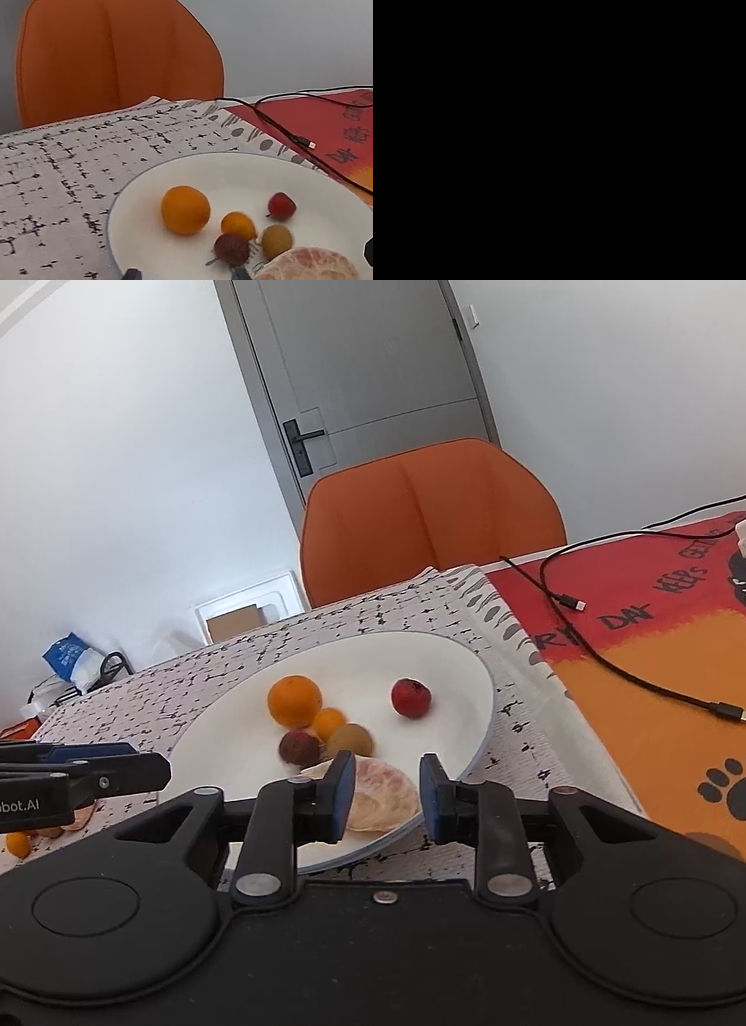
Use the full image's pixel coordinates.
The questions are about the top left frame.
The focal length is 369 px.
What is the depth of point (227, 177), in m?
0.321
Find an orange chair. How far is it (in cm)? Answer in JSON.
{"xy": [117, 54], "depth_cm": 74.4}
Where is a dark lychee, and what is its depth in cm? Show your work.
Pixel: (231, 248)
Opposite edges: (215, 242), (249, 257)
Span in pixels = √((249 - 215)² + (257 - 242)²) = 37 px
Actual span ≈ 2.6 cm
Depth = focal length · actual span / span in pixels = 369 · 2.6 / 37 = 25.9 cm
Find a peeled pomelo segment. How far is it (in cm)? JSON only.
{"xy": [307, 277], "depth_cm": 23.2}
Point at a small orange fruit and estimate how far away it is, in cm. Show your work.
Pixel: (238, 224)
Opposite edges: (221, 220), (256, 229)
Span in pixels = √((256 - 221)² + (229 - 220)²) = 36 px
Actual span ≈ 2.7 cm
Depth = focal length · actual span / span in pixels = 369 · 2.7 / 36 = 27.7 cm
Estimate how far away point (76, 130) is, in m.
0.434
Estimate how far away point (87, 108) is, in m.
0.691
